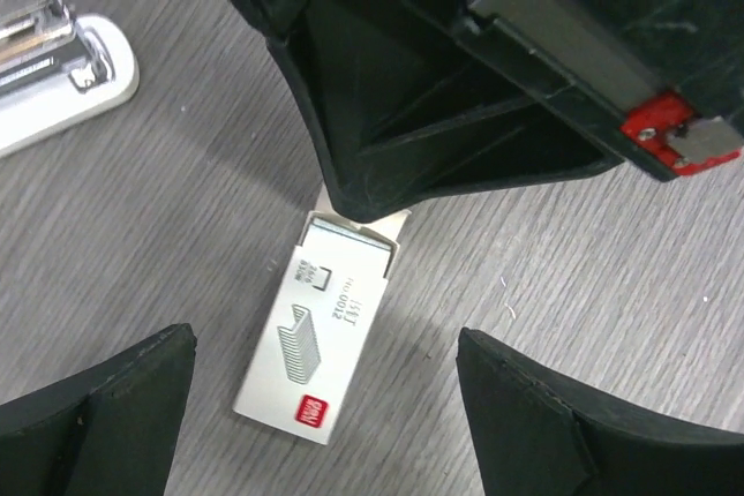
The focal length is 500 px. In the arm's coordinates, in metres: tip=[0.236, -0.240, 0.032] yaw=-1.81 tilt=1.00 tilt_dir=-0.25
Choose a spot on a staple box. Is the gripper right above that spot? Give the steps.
Staple box: pixel (312, 347)
Going straight down, the gripper lands at: (322, 339)
Error right in the image ≈ -0.002 m
Error up in the image ≈ -0.003 m
Image right, in the arm's axes = (cos(yaw), sin(yaw)) = (cos(-1.81), sin(-1.81)) = (-0.237, -0.972)
Image up, in the arm's axes = (-sin(yaw), cos(yaw)) = (0.972, -0.237)
Move = error right × image right + error up × image up = -0.002 × (-0.237, -0.972) + (-0.003) × (0.972, -0.237) = (-0.002, 0.003) m
Target = tip + move = (0.236, -0.240) + (-0.002, 0.003) = (0.234, -0.237) m
Distance to move = √((-0.002)² + 0.003²) = 0.004 m
Lined up (within 0.02 m)? 0.004 < 0.02, so yes
